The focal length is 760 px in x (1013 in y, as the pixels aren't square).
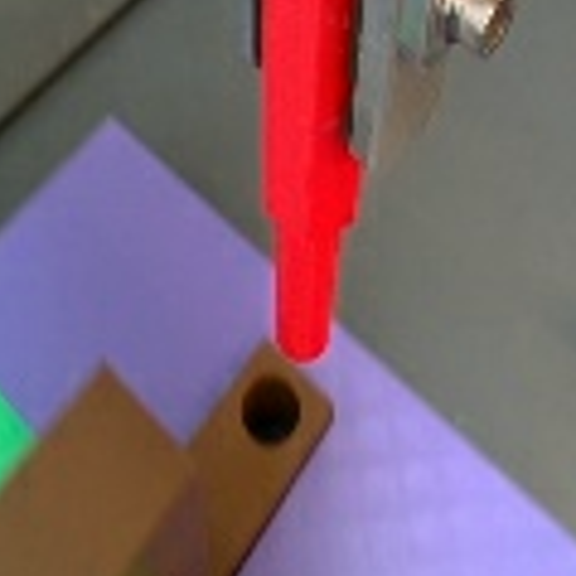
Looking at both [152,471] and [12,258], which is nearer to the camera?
[152,471]

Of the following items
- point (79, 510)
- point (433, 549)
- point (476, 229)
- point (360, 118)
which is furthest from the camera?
point (476, 229)

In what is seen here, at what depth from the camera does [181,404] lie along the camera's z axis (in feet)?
0.844

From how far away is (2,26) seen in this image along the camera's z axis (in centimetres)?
36.6

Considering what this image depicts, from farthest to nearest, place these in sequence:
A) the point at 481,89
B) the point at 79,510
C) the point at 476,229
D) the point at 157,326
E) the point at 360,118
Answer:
1. the point at 481,89
2. the point at 476,229
3. the point at 157,326
4. the point at 79,510
5. the point at 360,118

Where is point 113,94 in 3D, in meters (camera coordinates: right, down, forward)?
(-0.090, -0.075, 0.388)

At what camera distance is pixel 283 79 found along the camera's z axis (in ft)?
0.478

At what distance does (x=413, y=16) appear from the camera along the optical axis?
0.116m

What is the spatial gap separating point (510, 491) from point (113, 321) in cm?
14.1

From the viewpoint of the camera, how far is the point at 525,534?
0.799 feet

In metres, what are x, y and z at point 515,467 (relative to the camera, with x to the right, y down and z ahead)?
(0.092, 0.054, 0.311)

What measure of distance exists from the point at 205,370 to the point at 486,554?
102mm

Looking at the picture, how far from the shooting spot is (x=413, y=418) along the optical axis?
0.259 metres

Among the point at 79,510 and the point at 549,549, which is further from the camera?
the point at 549,549

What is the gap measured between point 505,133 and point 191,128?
16.1cm

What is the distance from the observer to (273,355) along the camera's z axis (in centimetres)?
25.5

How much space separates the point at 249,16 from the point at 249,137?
0.770 feet

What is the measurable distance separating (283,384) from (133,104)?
17.9 cm

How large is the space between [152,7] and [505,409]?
0.248m

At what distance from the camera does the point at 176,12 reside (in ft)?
1.363

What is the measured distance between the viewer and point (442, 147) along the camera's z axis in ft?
1.250

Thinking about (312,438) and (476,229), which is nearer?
(312,438)

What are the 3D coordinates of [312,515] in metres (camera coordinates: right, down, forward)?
(0.008, 0.054, 0.243)
